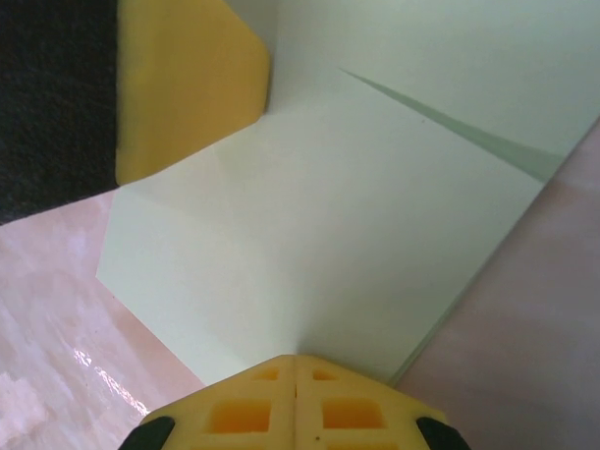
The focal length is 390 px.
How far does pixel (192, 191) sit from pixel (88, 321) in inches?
About 3.0 inches

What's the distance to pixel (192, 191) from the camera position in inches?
About 3.9 inches

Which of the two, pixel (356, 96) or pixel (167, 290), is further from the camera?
Pixel (167, 290)

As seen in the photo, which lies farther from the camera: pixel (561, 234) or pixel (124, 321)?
Pixel (124, 321)

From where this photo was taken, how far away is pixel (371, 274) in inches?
About 3.1 inches

